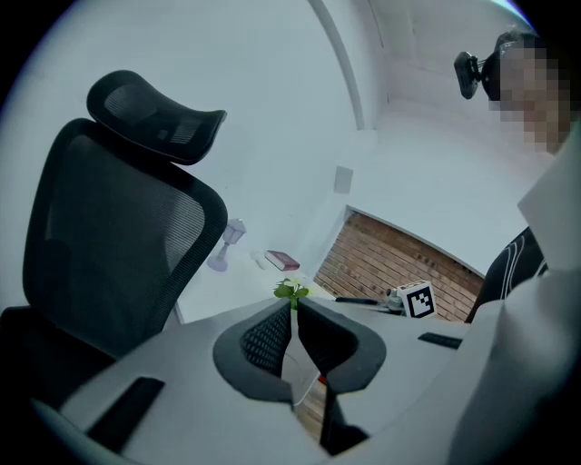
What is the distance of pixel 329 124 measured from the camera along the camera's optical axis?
2.476 feet

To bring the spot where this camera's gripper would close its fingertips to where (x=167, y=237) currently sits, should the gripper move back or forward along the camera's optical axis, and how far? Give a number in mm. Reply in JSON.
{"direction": "forward", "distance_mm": 91}

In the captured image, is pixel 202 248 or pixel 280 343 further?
pixel 202 248

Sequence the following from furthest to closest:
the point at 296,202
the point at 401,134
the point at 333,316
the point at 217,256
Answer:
the point at 401,134 > the point at 296,202 > the point at 217,256 > the point at 333,316

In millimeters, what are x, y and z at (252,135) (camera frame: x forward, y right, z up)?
(475, -156, 385)

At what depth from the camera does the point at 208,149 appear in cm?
17.5

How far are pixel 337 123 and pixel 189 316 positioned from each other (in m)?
1.227

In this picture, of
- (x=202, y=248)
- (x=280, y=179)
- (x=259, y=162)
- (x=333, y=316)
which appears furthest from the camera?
(x=280, y=179)

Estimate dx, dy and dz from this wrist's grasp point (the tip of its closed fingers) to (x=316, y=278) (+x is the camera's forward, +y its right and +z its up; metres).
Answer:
(1.167, 0.230, -0.401)

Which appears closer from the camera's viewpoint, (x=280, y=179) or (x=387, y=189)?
(x=280, y=179)

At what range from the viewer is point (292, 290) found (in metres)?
0.291

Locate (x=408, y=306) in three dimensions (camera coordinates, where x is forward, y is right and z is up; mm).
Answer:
(184, 209, -135)

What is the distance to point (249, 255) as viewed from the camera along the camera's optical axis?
2.304 ft

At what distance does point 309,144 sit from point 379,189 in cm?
75.9

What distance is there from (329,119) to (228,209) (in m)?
0.843

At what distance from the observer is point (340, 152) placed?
3.234 ft

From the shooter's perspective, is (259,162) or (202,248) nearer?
(202,248)

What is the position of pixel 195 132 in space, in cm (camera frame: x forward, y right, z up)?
(16.8, -15.8, 16.3)

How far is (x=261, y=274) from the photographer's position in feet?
1.924

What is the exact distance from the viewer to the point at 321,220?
3.795 ft

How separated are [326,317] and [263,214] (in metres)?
0.674

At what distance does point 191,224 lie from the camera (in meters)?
0.223

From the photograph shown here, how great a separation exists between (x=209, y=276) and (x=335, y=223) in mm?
1017

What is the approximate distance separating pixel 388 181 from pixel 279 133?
1.021m

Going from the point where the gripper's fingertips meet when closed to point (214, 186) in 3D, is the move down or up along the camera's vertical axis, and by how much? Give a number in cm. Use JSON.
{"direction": "up", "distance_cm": 22.4}

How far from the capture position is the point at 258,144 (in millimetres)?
512

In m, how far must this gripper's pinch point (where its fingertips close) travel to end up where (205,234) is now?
0.215
